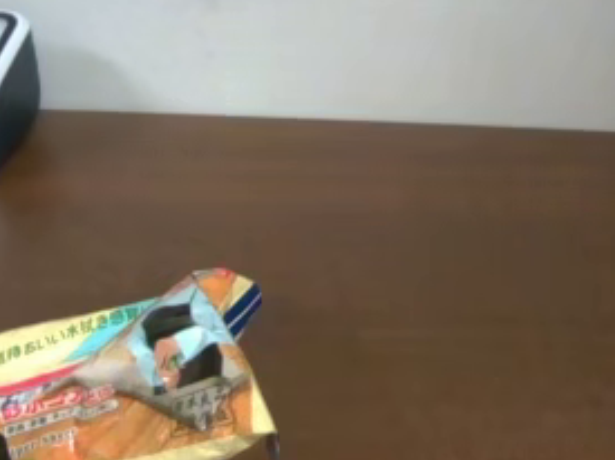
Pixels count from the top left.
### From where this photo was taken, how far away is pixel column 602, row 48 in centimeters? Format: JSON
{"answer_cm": 58}

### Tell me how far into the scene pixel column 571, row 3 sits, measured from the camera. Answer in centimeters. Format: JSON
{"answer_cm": 56}

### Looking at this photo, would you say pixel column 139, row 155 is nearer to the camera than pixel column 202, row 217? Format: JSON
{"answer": false}

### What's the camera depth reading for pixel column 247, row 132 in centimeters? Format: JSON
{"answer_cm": 59}

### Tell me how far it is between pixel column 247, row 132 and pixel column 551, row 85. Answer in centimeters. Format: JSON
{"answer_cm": 26}

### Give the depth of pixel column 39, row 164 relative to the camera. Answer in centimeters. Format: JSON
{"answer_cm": 54}

